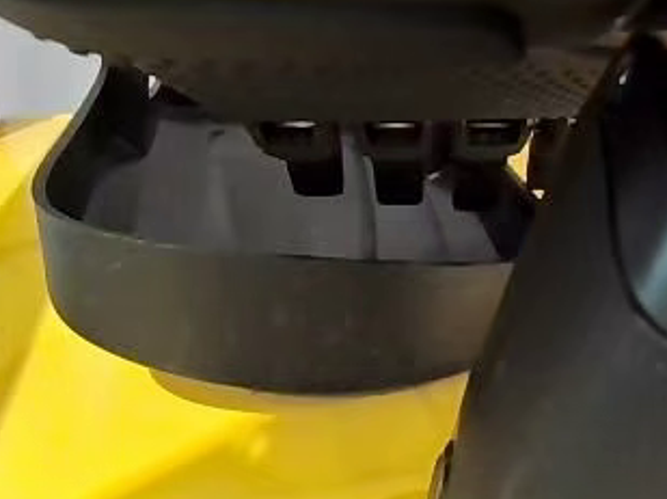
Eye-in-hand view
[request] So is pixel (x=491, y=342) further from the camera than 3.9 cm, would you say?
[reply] Yes
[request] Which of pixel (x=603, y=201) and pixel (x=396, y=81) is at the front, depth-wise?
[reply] Pixel (x=603, y=201), it seems.
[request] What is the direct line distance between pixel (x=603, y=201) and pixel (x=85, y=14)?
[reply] About 5.2 cm apart.
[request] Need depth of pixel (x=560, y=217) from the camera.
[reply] 6.4 cm from the camera.
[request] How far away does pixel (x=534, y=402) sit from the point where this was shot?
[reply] The depth is 6.6 cm.
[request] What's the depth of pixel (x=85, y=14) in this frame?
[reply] 6.6 cm or so.
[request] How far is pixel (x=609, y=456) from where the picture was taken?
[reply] That's 6.1 cm.
